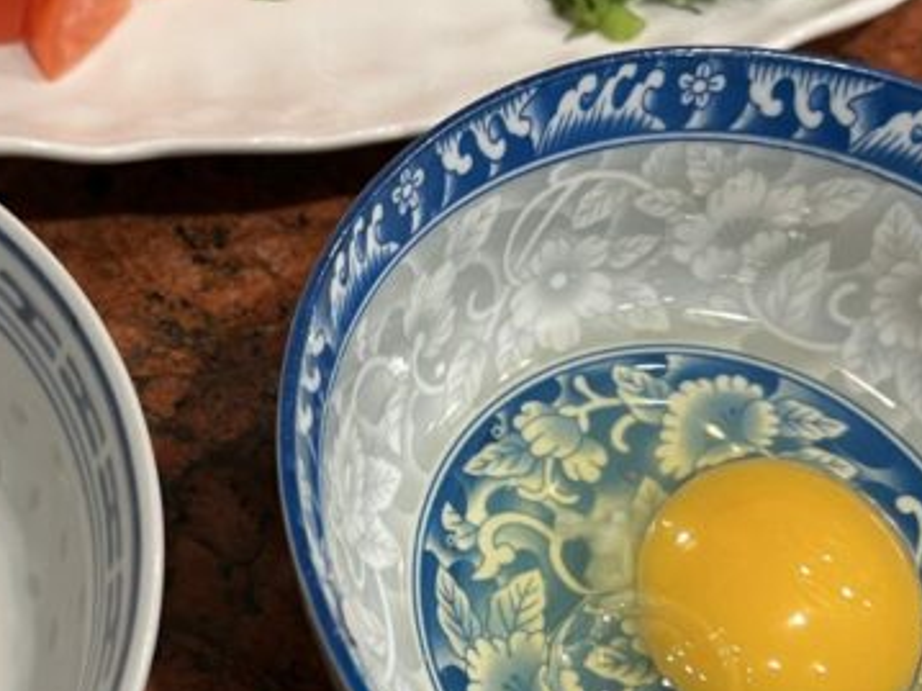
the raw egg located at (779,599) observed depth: 27.8 cm
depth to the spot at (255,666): 28.0 cm
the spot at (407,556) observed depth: 28.2 cm
